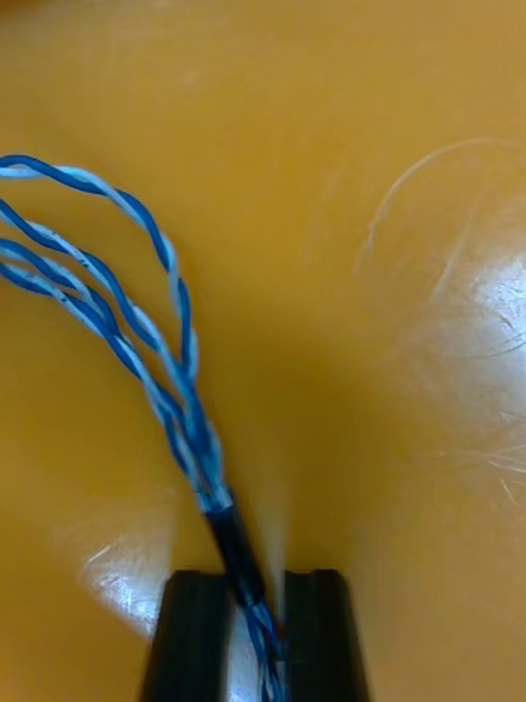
**Depth difference? the spot at pixel column 147, row 529 vs. the spot at pixel column 63, row 106. [cm]**
about 2.4 cm

**Depth difference? the spot at pixel column 266, row 471 vs. the spot at pixel column 90, row 35. [cm]**
about 2.4 cm

**What's the depth of the spot at pixel column 23, row 354 in this frame? [cm]**
about 8.9 cm

**How far away from the viewer does the spot at pixel column 87, row 456 sit? [cm]**
about 9.5 cm

**How far off is the spot at pixel column 11, row 332 from whoever took this picture? [cm]**
about 8.8 cm

**How much is the distance from the spot at pixel column 87, row 456 to the spot at pixel column 23, row 354? [cm]**
about 1.9 cm

**How far is the spot at pixel column 11, row 332 away from the spot at pixel column 266, row 471? [cm]**
about 4.5 cm

